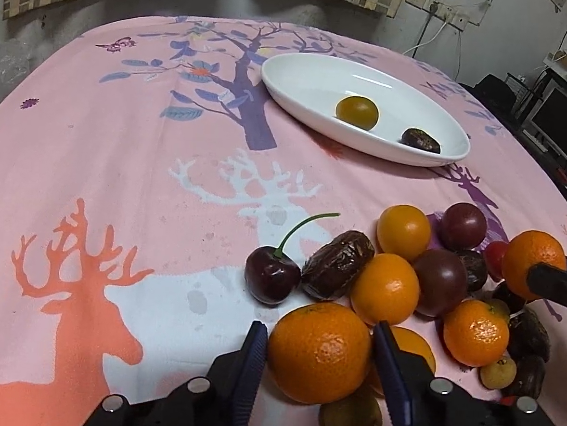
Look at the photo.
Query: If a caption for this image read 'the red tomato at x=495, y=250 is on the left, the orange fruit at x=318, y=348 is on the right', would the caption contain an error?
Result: yes
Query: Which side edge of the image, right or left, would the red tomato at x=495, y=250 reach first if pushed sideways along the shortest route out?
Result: right
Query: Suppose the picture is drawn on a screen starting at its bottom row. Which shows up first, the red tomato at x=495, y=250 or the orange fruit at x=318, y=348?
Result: the orange fruit
